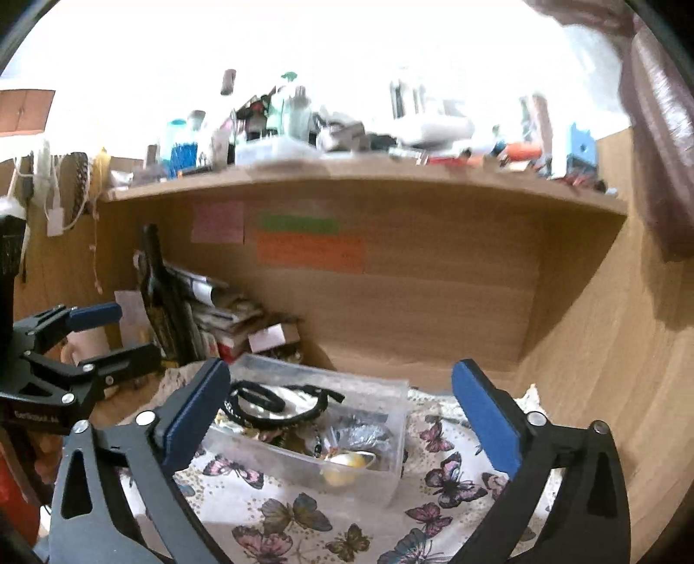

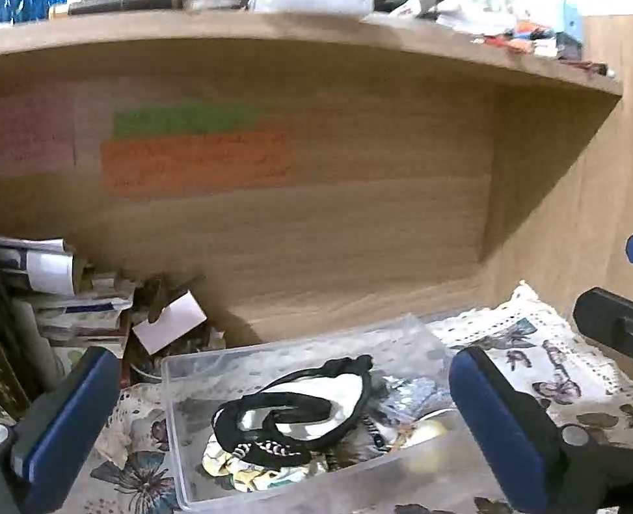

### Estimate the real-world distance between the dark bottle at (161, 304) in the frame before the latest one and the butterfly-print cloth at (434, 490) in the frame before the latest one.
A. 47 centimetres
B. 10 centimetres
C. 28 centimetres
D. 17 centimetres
A.

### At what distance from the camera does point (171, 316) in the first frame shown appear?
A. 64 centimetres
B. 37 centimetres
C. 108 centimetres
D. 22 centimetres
B.

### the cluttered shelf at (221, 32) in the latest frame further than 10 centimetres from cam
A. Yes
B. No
A.

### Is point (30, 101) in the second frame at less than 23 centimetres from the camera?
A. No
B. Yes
A.

